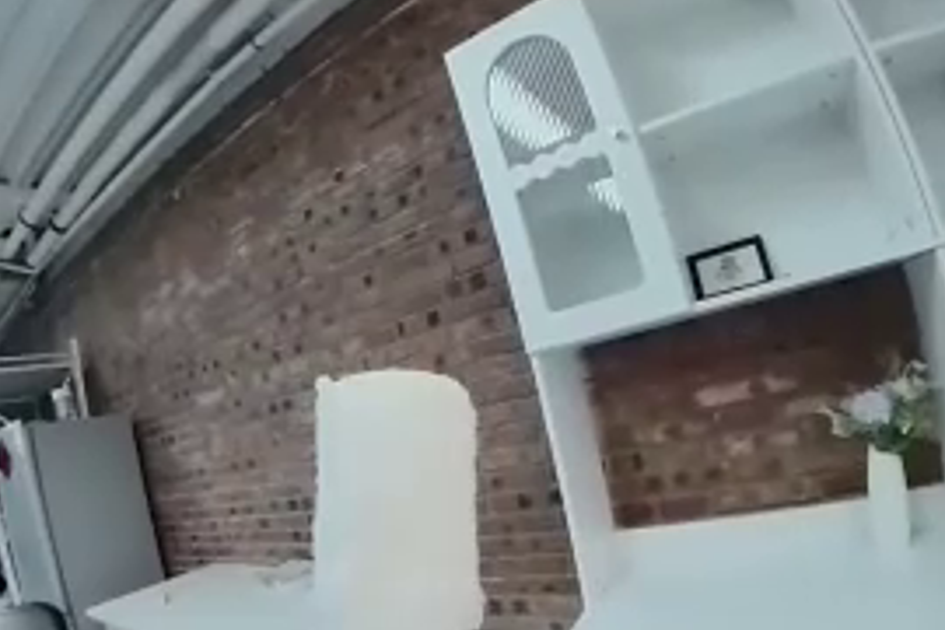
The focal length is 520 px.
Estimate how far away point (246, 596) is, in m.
1.525
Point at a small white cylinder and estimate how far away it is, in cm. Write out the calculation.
Position in the image: (397, 540)
Edge pixels: (316, 584), (477, 577)
Size in the image = √((477 − 316)² + (584 − 577)²) = 161 px
Physical size ≈ 3.2 cm
Depth = focal length × physical size / size in the image = 520 × 3.2 / 161 = 10.3 cm
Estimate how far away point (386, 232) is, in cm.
148.1
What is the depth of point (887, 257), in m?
0.619
